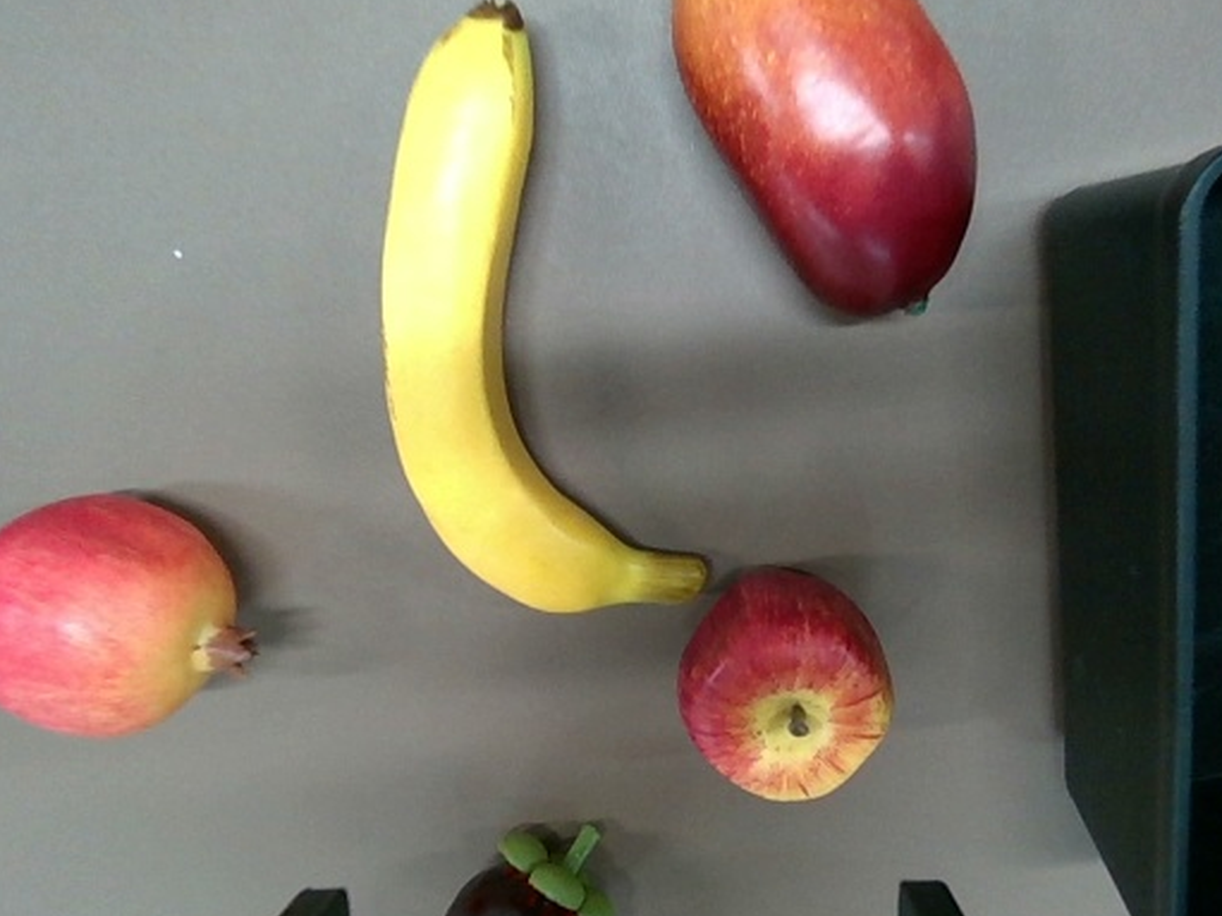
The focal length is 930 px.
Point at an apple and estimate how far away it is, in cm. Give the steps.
Location: (785, 689)
Opposite edges: (703, 617), (868, 755)
Size in the image = sqrt((868 - 703)^2 + (755 - 617)^2) = 215 px
Physical size: about 6.9 cm
Distance = focal length * physical size / size in the image = 930 * 6.9 / 215 = 29.8 cm
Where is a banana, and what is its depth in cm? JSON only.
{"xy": [503, 520], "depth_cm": 29.3}
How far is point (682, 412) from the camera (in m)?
0.314
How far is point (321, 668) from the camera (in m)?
0.352
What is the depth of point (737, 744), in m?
0.289
